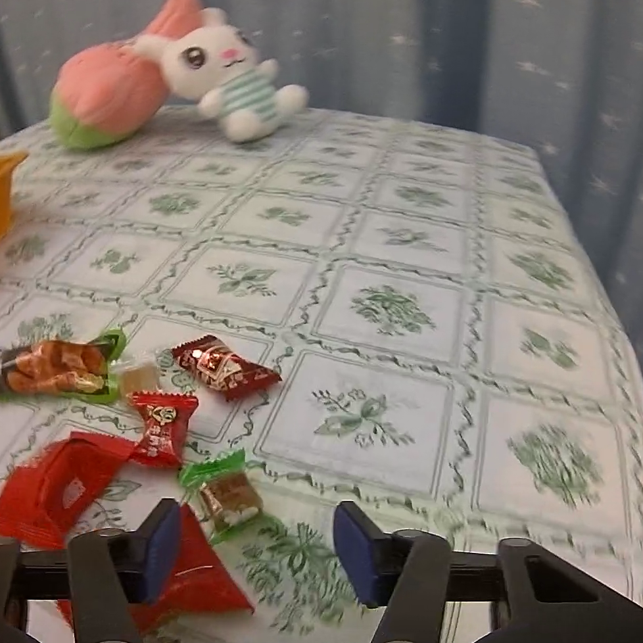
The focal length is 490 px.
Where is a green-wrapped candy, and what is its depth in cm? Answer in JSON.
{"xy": [228, 495], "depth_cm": 19.2}
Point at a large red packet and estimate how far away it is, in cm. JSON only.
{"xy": [54, 491], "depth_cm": 18.8}
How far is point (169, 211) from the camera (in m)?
0.390
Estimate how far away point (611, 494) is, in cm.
18.8
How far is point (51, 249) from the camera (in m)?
0.371
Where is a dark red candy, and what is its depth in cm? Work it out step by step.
Pixel: (225, 367)
Edges: (210, 390), (233, 351)
Span in the image = √((233 − 210)² + (390 − 351)²) = 45 px
True span ≈ 2.2 cm
Depth = focal length × true span / span in the image = 490 × 2.2 / 45 = 24.0 cm
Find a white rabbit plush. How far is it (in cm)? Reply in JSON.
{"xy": [230, 80], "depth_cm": 46.7}
